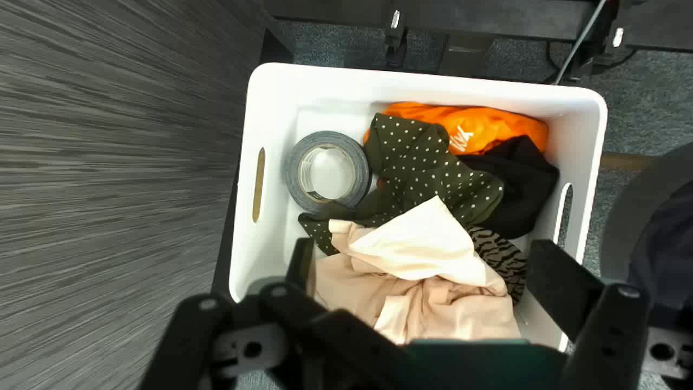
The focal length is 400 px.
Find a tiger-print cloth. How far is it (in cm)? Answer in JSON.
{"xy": [501, 255], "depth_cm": 53.1}
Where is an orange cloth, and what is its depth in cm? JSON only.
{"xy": [479, 126], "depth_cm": 51.1}
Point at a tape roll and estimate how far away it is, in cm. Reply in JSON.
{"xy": [323, 141], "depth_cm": 55.3}
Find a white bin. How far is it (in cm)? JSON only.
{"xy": [306, 99], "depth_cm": 57.0}
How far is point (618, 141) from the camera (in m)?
1.140
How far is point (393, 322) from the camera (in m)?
0.463
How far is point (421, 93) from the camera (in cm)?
47.1
